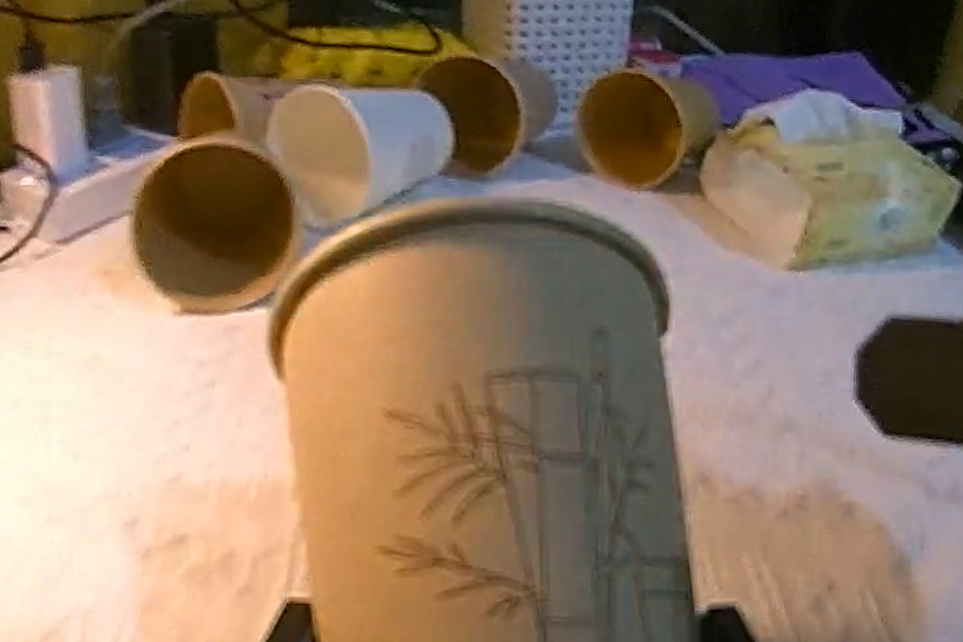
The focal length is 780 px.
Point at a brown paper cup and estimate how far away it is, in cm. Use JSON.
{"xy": [471, 372], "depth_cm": 9.9}
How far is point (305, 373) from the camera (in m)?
0.109
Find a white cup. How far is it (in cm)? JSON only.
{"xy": [352, 148], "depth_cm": 33.4}
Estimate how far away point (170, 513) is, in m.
0.217
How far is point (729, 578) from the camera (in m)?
0.215
